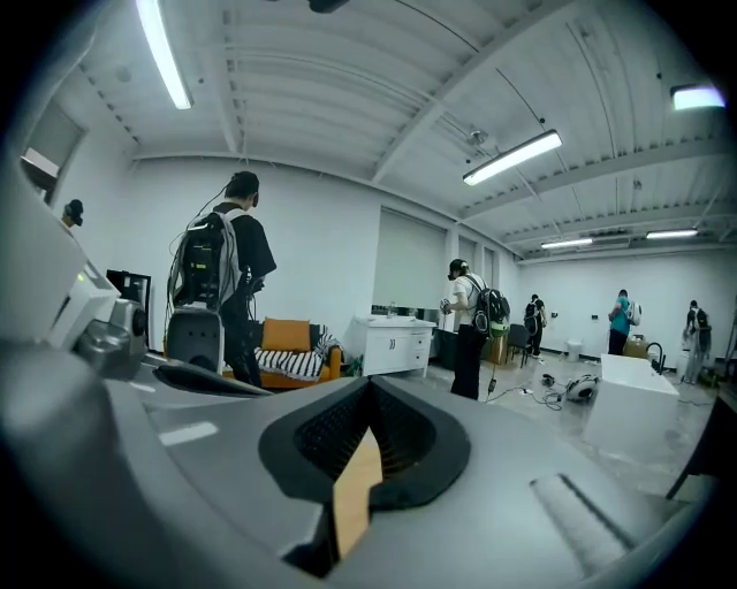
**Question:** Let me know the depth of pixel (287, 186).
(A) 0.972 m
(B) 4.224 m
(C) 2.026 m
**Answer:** C

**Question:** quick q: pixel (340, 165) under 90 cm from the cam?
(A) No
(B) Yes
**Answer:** A

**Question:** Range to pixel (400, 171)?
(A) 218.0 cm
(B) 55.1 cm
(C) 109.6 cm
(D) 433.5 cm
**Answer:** A

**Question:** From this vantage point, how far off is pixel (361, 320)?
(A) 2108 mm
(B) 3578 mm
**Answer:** A

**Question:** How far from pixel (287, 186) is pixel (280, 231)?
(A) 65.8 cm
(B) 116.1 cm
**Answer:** A

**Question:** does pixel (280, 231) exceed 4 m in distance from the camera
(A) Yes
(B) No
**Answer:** B

